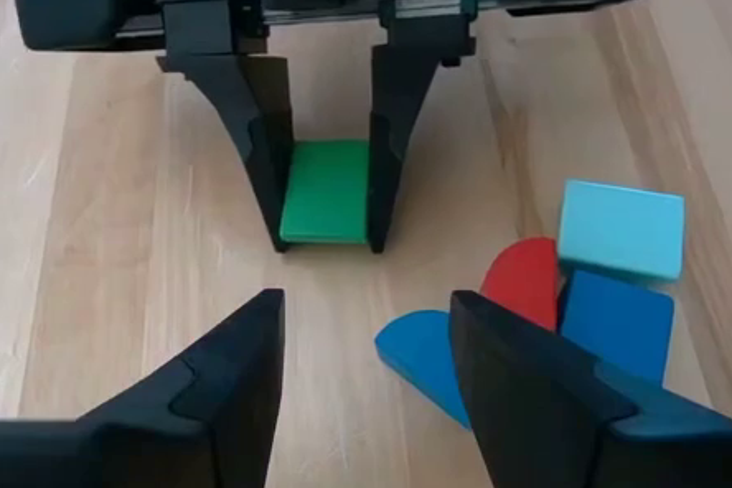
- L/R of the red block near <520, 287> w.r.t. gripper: Right.
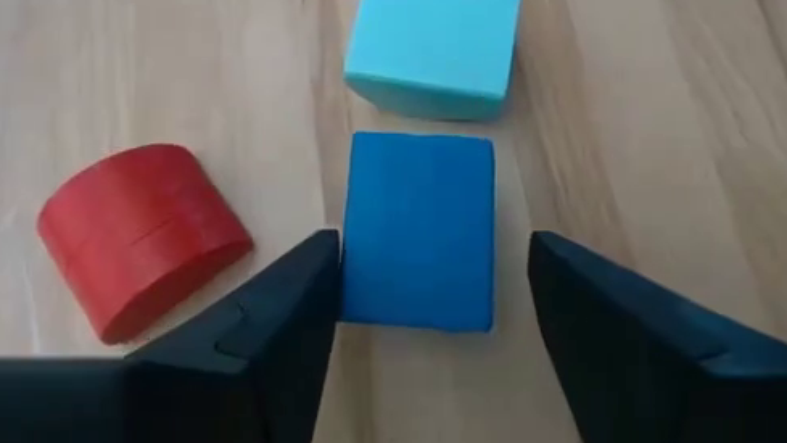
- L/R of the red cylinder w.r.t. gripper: Left.
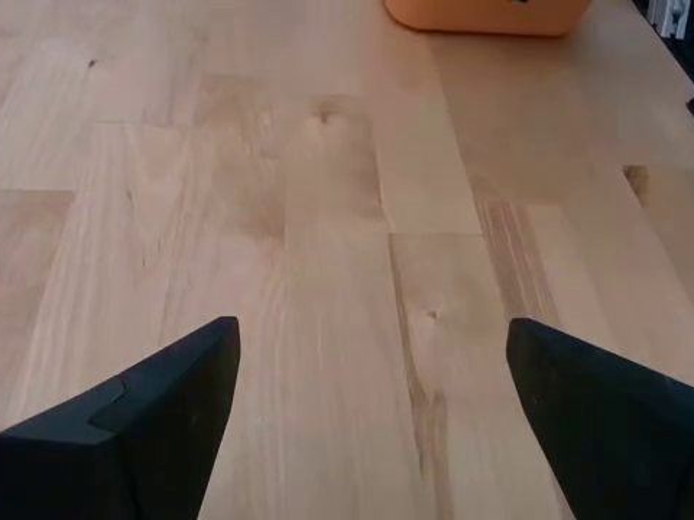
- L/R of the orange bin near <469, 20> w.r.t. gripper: Right.
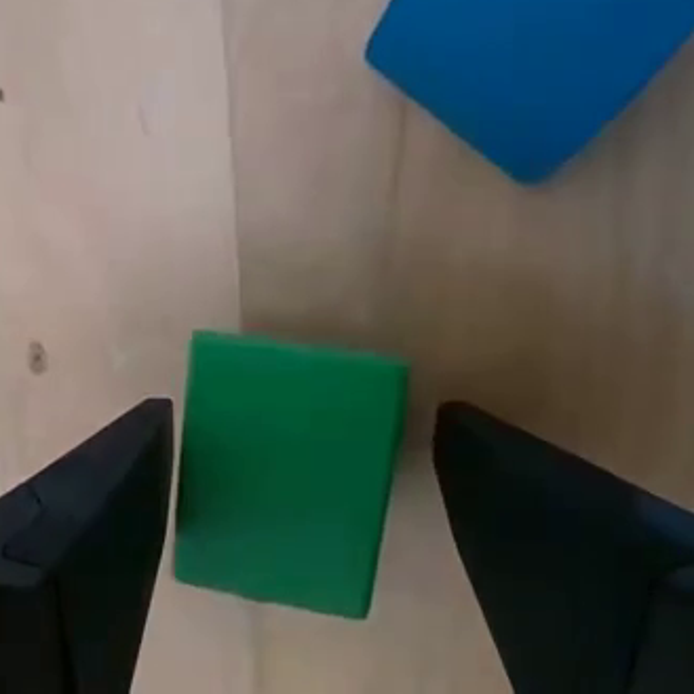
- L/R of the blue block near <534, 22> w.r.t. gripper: Right.
